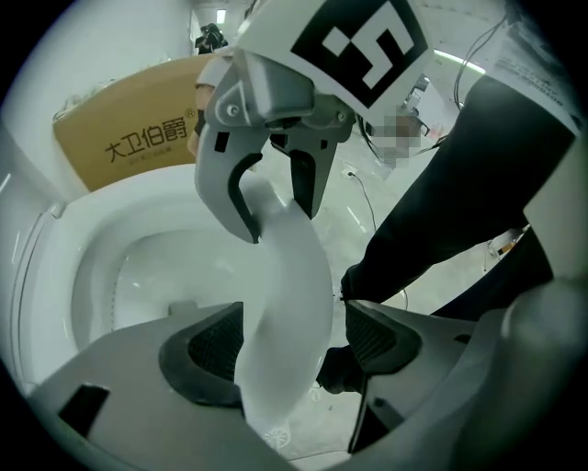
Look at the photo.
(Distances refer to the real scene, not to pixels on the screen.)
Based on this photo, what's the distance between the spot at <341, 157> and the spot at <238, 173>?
That's roughly 144.7 centimeters.

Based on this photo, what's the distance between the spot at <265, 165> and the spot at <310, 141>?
That's roughly 98.5 centimeters.

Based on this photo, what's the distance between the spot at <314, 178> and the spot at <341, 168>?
That's roughly 118.3 centimeters.

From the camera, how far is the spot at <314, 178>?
It's about 13.1 centimeters away.

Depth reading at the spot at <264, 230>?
The spot at <264, 230> sits about 14.2 centimeters away.

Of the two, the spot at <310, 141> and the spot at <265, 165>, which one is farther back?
My answer is the spot at <265, 165>.

